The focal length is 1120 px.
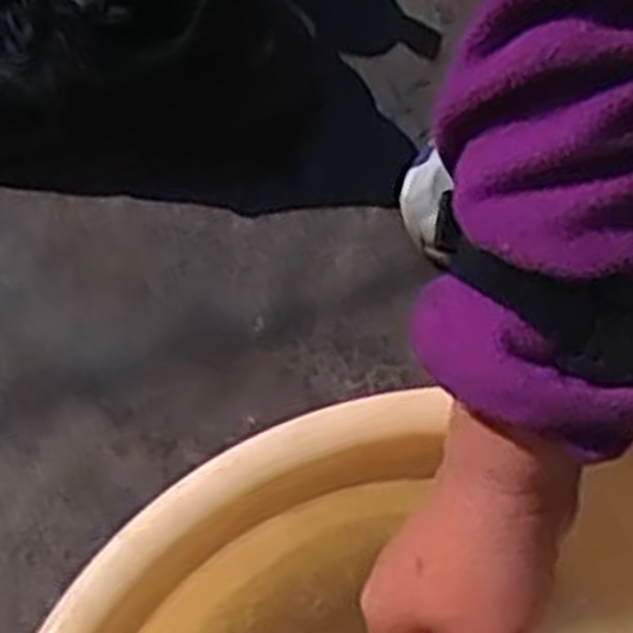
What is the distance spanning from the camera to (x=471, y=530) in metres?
0.392

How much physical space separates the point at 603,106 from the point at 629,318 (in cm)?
7.0

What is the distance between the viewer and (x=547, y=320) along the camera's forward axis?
356mm

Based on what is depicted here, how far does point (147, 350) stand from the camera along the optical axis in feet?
2.078

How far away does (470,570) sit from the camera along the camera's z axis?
0.394 m

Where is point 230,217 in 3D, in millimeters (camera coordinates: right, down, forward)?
(-50, -58, 658)

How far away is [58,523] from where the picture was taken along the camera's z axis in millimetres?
601

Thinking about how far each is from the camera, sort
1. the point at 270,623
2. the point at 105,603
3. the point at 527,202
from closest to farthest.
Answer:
the point at 527,202 < the point at 105,603 < the point at 270,623

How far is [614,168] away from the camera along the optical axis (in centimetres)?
32.4

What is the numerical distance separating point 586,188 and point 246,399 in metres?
0.326

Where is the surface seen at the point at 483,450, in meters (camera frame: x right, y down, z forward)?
(0.056, 0.045, 0.381)

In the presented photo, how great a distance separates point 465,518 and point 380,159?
0.360 m

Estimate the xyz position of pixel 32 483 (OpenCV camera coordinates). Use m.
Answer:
(-0.155, 0.091, 0.608)

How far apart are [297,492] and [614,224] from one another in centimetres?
20.6

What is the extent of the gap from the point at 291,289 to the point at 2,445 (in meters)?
0.184

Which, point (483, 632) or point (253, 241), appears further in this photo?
point (253, 241)

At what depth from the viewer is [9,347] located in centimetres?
63.7

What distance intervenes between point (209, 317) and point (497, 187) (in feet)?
1.048

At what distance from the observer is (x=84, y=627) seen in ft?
1.445

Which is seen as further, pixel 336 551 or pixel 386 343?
pixel 386 343

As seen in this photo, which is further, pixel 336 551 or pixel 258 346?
pixel 258 346

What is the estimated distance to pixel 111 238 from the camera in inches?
25.77

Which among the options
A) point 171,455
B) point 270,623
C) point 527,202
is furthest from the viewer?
point 171,455
